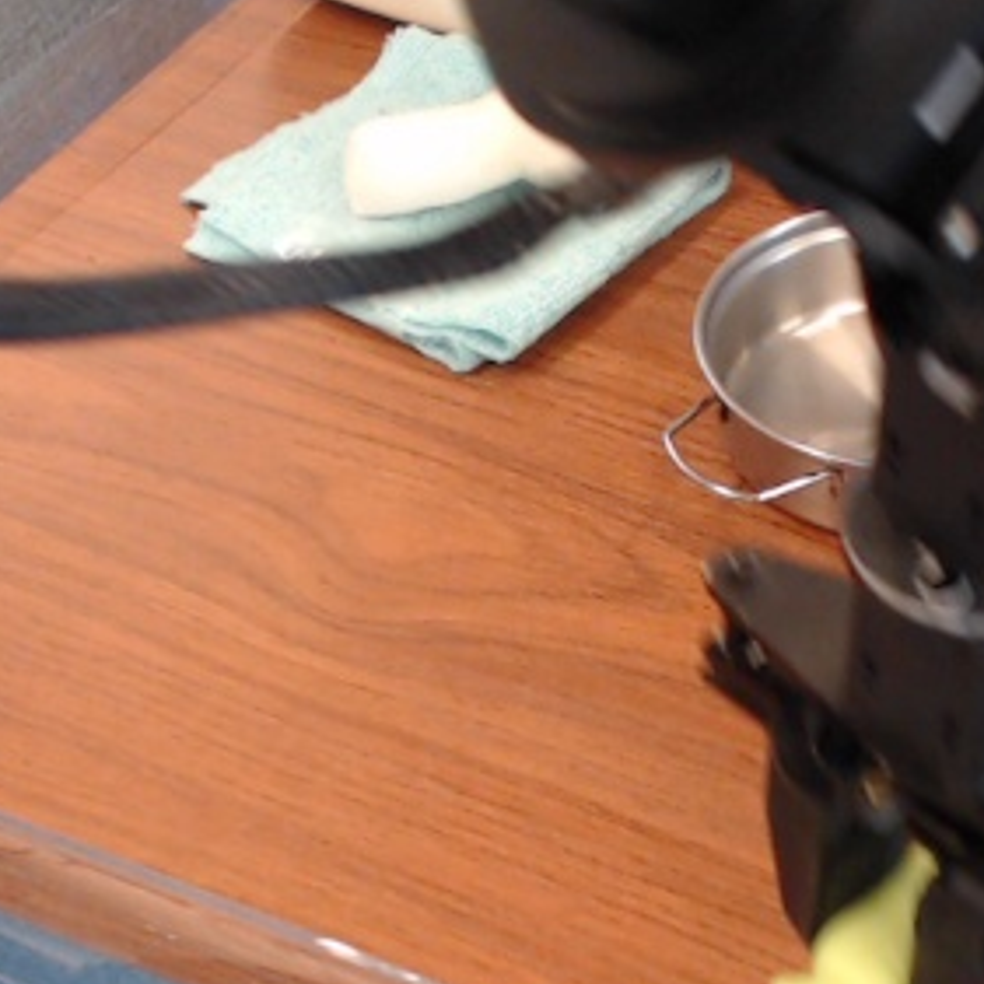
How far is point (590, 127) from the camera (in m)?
0.194
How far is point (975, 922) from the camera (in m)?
0.335
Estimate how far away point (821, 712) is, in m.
0.353
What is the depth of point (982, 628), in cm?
29.1
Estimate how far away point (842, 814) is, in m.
0.359
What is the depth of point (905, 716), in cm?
32.4
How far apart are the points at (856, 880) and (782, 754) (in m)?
0.041
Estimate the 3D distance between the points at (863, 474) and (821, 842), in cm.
7.8
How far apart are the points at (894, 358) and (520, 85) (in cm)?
9.5
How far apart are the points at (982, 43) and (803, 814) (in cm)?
17.0
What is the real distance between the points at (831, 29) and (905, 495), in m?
0.117
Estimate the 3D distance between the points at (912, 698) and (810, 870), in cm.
5.7
